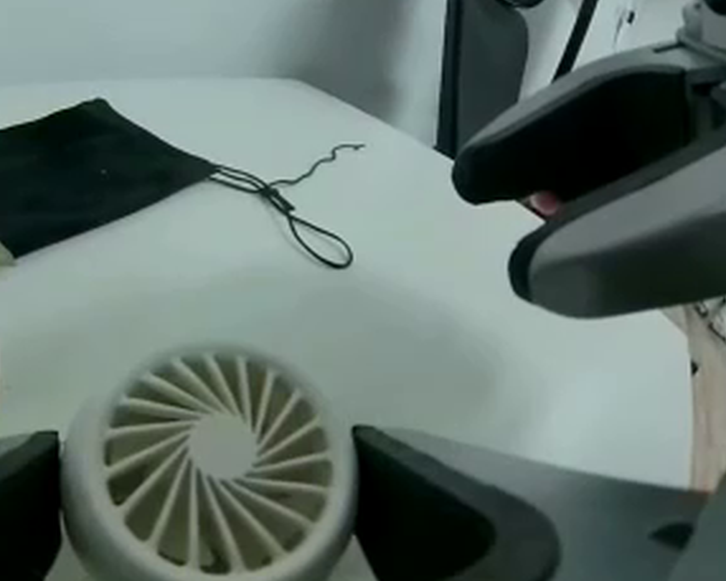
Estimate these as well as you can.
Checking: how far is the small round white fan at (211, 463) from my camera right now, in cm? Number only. 8.7
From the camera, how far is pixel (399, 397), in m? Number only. 0.174
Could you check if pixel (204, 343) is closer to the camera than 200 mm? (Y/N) Y
